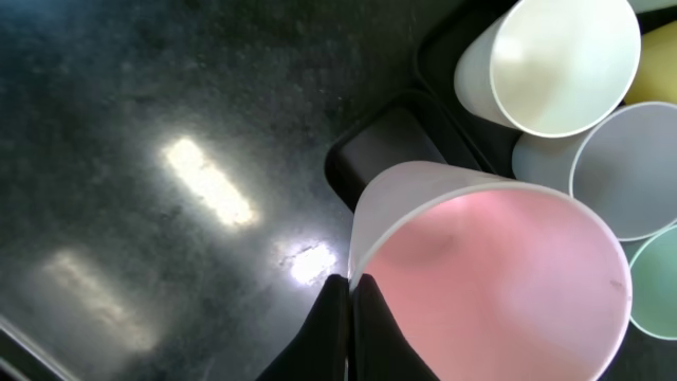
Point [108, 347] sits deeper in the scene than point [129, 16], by 2 inches.
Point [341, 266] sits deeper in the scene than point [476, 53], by 3 inches.
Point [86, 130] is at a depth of 10 inches.
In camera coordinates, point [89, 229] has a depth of 10 inches.
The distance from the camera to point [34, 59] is 9 inches.
